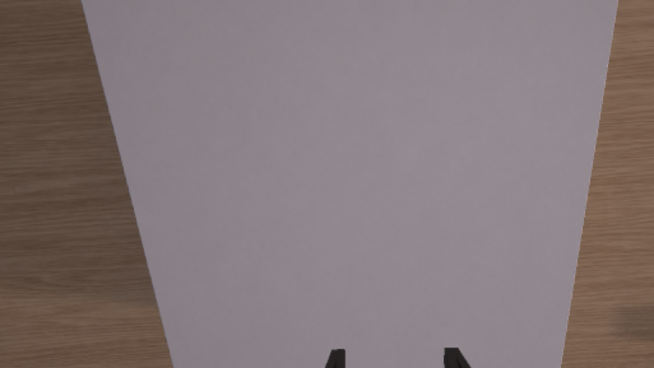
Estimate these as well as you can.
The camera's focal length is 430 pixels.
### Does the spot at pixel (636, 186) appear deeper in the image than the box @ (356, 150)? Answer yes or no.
Yes

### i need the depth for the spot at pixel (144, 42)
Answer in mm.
~185 mm

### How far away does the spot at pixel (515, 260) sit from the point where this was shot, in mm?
~223 mm

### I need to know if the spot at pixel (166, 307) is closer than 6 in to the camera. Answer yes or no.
No

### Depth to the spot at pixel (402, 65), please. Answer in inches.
~7.3 in

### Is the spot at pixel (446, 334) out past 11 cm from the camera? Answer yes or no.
Yes

